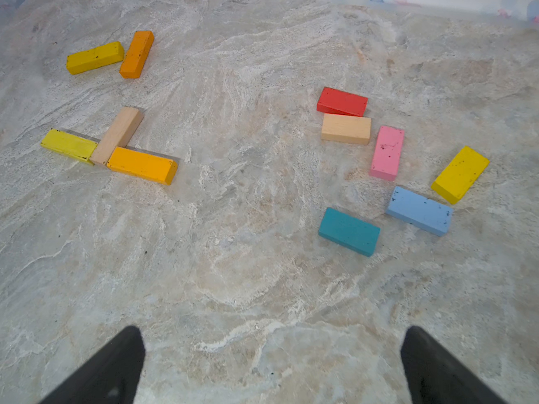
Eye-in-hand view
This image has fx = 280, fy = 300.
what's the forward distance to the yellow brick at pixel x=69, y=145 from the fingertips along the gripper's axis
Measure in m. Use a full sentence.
Moving straight along its axis, the tool tip reaches the level of the yellow brick at pixel x=69, y=145 after 0.303 m.

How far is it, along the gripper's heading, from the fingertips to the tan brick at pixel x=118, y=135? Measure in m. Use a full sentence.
The forward offset of the tan brick at pixel x=118, y=135 from the gripper's fingertips along the gripper's axis is 0.306 m.

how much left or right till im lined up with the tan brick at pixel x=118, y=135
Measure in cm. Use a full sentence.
Seen from the wrist camera, the tan brick at pixel x=118, y=135 is offset from the fingertips by 22.0 cm to the left.

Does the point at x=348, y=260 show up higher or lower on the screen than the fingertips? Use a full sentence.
The point at x=348, y=260 is higher in the photo.

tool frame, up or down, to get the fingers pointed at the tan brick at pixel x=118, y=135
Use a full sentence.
For pointing at the tan brick at pixel x=118, y=135, the required vertical shift in the end effector's frame is down.

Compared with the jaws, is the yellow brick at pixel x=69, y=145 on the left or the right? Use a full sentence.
To line up with the yellow brick at pixel x=69, y=145, the gripper must shift left.

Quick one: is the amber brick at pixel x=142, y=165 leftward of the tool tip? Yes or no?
yes

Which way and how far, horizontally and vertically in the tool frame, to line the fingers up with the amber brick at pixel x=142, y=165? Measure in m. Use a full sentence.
To line the gripper up with the amber brick at pixel x=142, y=165 in its own frame, it should move 0.175 m to the left and 0.052 m down.

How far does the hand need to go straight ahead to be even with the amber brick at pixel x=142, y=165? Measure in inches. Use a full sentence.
Measured along the approach axis, the fingertips are short of the amber brick at pixel x=142, y=165 by 10.5 in.

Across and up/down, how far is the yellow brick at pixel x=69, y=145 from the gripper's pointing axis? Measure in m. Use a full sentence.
The alignment correction needed for the yellow brick at pixel x=69, y=145 in the gripper frame is 0.290 m to the left and 0.040 m down.

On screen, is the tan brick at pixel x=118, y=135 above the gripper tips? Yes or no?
Yes.

